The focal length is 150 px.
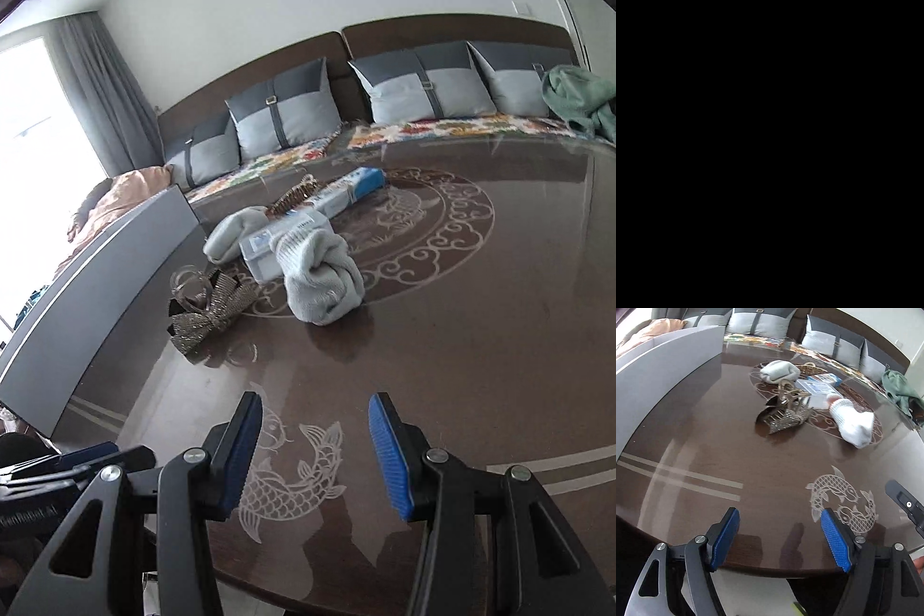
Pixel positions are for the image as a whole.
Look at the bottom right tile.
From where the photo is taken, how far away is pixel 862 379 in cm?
87.0

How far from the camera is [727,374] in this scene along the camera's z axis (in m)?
0.27

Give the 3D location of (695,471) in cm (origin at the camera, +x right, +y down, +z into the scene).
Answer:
(-8.0, 0.8, 14.2)

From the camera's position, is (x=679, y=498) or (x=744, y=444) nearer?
(x=679, y=498)

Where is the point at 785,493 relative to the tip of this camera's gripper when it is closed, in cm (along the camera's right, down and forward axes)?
(0.8, -1.1, 2.1)

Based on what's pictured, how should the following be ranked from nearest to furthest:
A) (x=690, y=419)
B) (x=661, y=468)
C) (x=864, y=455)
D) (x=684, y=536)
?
(x=684, y=536) → (x=661, y=468) → (x=690, y=419) → (x=864, y=455)

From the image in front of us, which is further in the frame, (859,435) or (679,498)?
(859,435)

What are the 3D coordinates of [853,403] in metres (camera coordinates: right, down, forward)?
(0.219, -0.161, 0.322)

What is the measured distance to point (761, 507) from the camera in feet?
0.45

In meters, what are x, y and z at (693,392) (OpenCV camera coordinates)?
(-0.138, -0.127, 0.215)

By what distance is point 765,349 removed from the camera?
0.44 meters

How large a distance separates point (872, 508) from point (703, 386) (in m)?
0.35

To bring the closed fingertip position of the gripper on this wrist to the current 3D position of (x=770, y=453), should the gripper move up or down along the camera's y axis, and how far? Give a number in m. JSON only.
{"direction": "up", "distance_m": 0.054}

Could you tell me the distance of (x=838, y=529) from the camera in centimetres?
8.0

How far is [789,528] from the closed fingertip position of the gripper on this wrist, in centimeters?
2.3

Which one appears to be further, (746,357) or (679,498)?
(746,357)

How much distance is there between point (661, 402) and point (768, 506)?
24.8 centimetres

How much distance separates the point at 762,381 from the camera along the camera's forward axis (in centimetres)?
26.8

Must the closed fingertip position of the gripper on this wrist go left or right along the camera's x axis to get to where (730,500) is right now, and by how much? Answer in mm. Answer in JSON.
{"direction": "left", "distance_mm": 46}

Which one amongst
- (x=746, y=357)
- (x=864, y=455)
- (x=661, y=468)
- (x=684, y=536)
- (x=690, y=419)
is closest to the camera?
(x=684, y=536)

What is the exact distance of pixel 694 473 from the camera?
0.14m

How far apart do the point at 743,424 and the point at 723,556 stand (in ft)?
0.53

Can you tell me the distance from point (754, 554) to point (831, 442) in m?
0.18

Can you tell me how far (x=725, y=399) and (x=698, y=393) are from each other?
56 mm

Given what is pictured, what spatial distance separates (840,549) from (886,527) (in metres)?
0.16

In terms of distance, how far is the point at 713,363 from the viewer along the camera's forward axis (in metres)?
0.29

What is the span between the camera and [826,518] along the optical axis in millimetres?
100
